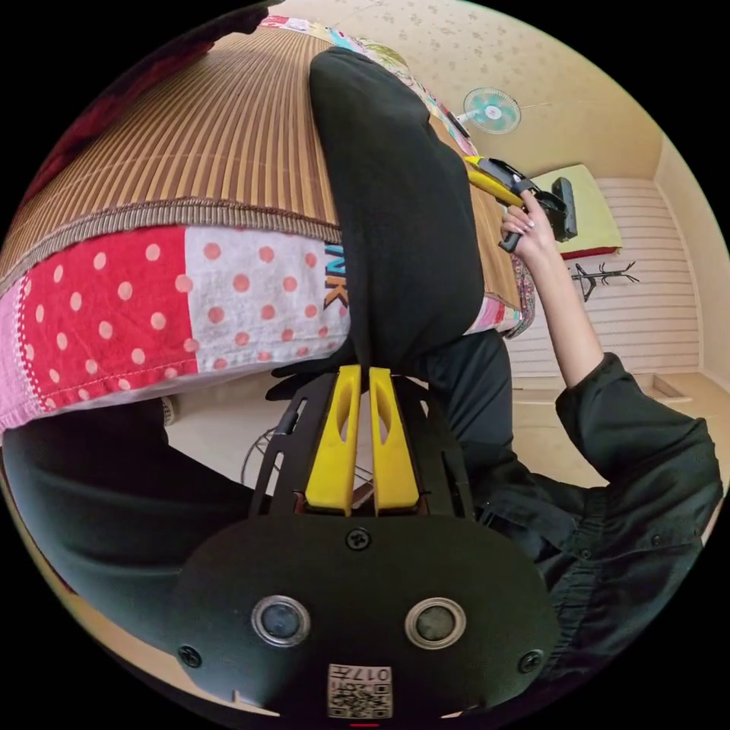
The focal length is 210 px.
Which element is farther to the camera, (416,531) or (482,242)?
(482,242)

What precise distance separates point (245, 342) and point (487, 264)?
0.585 m

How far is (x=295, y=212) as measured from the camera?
116 mm

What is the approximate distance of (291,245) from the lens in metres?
0.121

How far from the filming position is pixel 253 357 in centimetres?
14.2

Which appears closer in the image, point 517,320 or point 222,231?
point 222,231

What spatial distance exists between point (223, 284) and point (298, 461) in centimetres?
10.3

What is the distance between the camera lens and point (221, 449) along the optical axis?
62.7 cm

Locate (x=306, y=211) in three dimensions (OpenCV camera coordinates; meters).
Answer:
(-0.043, -0.113, 0.122)

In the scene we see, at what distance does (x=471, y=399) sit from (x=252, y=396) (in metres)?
0.710

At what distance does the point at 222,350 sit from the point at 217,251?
61 millimetres

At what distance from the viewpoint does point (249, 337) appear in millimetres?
128

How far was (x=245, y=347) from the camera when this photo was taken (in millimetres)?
131

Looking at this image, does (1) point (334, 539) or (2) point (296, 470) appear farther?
(2) point (296, 470)

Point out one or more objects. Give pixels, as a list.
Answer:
- pants (403,228)

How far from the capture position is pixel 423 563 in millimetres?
41

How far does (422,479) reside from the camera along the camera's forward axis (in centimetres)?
6.7

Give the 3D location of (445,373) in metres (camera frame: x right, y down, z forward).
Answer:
(0.199, 0.001, 0.541)
